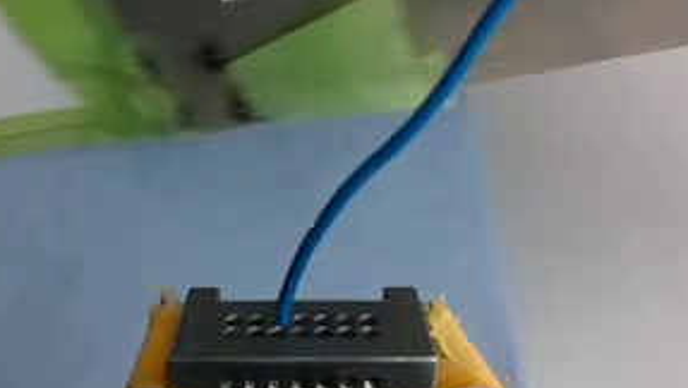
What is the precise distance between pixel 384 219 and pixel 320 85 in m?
0.13

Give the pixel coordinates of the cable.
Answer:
(377, 161)

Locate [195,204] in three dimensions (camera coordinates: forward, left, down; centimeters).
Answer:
(38.9, 8.1, 0.6)

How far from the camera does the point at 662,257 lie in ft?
1.66

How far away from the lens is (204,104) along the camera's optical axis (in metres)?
0.32

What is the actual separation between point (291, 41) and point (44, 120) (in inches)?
5.28

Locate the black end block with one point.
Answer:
(300, 341)

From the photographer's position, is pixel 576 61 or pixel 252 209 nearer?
pixel 576 61

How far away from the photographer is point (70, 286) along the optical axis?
0.43m

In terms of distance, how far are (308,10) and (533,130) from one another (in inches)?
6.99

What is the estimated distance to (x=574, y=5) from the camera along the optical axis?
0.910ft

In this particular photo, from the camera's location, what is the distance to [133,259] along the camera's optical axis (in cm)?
41.9

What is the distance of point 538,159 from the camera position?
425 mm

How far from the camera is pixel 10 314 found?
1.426 feet

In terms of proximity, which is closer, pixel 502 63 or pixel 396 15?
pixel 396 15

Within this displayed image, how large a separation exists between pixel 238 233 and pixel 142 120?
0.10 metres

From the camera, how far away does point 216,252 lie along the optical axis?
418 millimetres

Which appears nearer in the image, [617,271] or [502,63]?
[502,63]

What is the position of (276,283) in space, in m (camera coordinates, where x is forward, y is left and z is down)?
(0.443, 0.042, 0.056)
